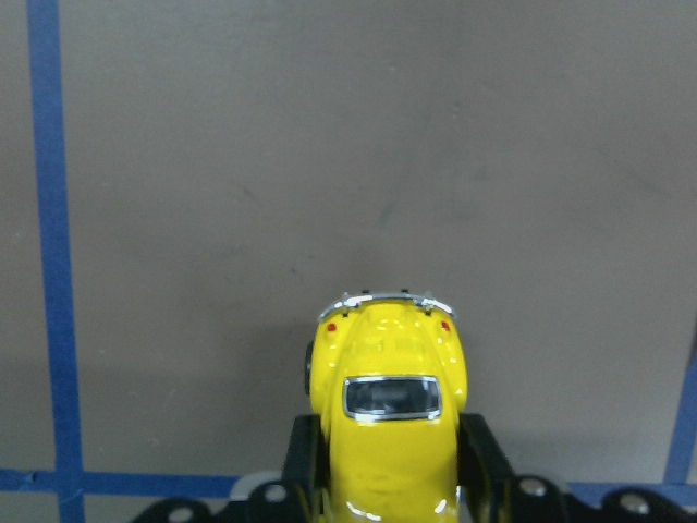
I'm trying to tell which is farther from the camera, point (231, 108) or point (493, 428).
Point (493, 428).

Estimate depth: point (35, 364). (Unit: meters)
Close to 0.19 m.

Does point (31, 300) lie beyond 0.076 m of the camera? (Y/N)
Y.

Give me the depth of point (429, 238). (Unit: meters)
Looks like 0.18 m.

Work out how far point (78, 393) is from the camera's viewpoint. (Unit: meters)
I'd estimate 0.19 m.

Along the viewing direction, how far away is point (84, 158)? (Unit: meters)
About 0.17 m.

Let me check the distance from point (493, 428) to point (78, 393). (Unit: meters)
Close to 0.16 m.

